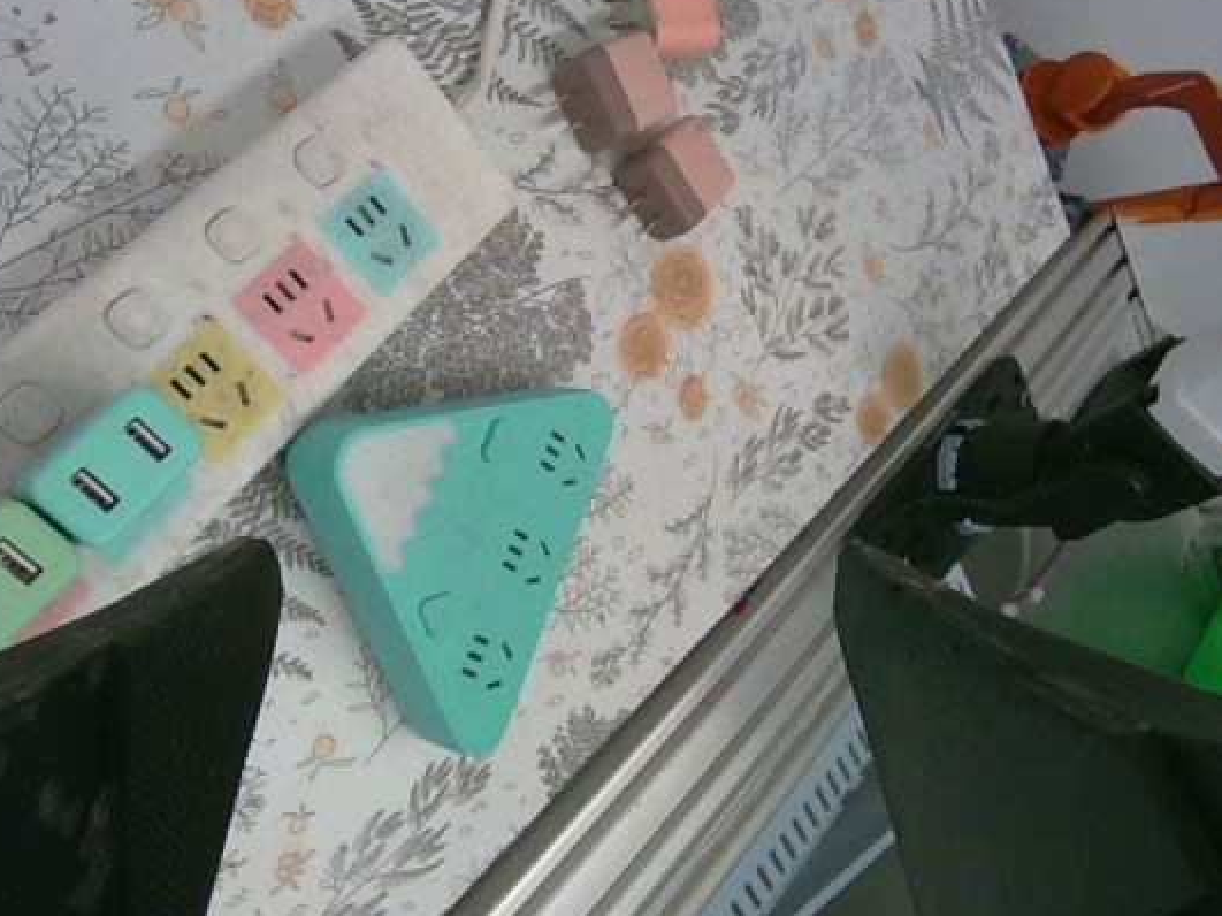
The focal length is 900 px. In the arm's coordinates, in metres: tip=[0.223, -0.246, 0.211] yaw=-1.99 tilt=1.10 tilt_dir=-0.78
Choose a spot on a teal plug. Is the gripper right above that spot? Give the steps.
Teal plug: at (111, 477)
Spot straight below the gripper: (234, 555)
Gap right in the image ≈ -0.051 m
Gap up in the image ≈ 0.020 m
Image right, in the arm's axes = (cos(yaw), sin(yaw)) = (cos(-1.99), sin(-1.99)) = (-0.407, -0.913)
Image up, in the arm's axes = (-sin(yaw), cos(yaw)) = (0.913, -0.407)
Move = gap right × image right + gap up × image up = -0.051 × (-0.407, -0.913) + 0.020 × (0.913, -0.407) = (0.039, 0.038) m
Target = tip + move = (0.223, -0.246) + (0.039, 0.038) = (0.262, -0.208) m
Length of the move = √(0.039² + 0.038²) = 0.054 m
Lined up (within 0.02 m)? 0.054 ≥ 0.02, so no
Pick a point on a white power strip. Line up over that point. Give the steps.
White power strip: at (378, 134)
Spot straight below the gripper: (234, 555)
Gap right in the image ≈ 0.035 m
Gap up in the image ≈ 0.150 m
Image right, in the arm's axes = (cos(yaw), sin(yaw)) = (cos(-1.99), sin(-1.99)) = (-0.407, -0.913)
Image up, in the arm's axes = (-sin(yaw), cos(yaw)) = (0.913, -0.407)
Move = gap right × image right + gap up × image up = 0.035 × (-0.407, -0.913) + 0.150 × (0.913, -0.407) = (0.123, -0.093) m
Target = tip + move = (0.223, -0.246) + (0.123, -0.093) = (0.346, -0.339) m
Length of the move = √(0.123² + (-0.093)²) = 0.154 m
Lined up already (within 0.02 m)? 0.154 ≥ 0.02, so no
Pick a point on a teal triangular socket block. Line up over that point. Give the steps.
Teal triangular socket block: at (445, 512)
Spot straight below the gripper: (234, 555)
Gap right in the image ≈ 0.062 m
Gap up in the image ≈ 0.016 m
Image right, in the arm's axes = (cos(yaw), sin(yaw)) = (cos(-1.99), sin(-1.99)) = (-0.407, -0.913)
Image up, in the arm's axes = (-sin(yaw), cos(yaw)) = (0.913, -0.407)
Move = gap right × image right + gap up × image up = 0.062 × (-0.407, -0.913) + 0.016 × (0.913, -0.407) = (-0.011, -0.063) m
Target = tip + move = (0.223, -0.246) + (-0.011, -0.063) = (0.212, -0.309) m
Length of the move = √((-0.011)² + (-0.063)²) = 0.064 m
Lined up already (within 0.02 m)? 0.064 ≥ 0.02, so no
